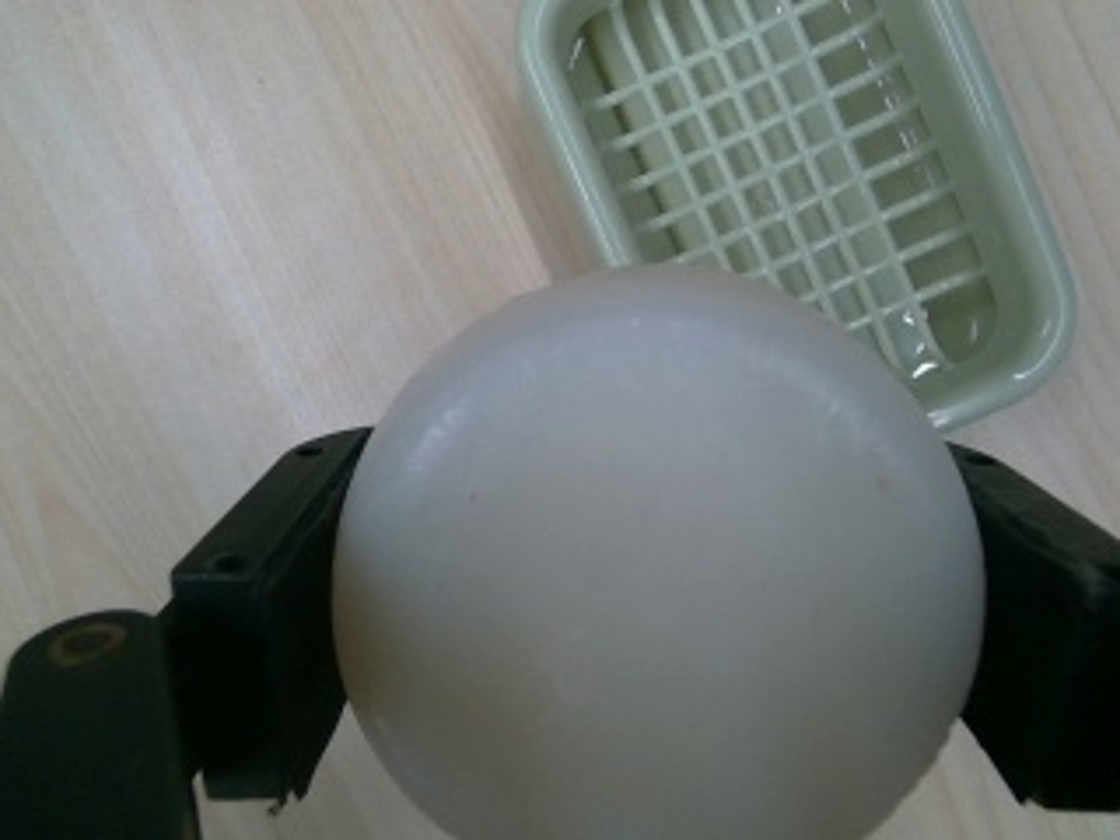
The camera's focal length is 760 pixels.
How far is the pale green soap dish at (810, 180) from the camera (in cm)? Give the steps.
Actual span ~ 9.5 cm
Edges: (586, 217), (1048, 217)
Span in the image = 1048 - 586 = 462 px
Distance = focal length * actual span / span in the image = 760 * 9.5 / 462 = 15.6 cm
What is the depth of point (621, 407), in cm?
6.9
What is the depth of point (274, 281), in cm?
19.2
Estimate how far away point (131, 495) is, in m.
0.199
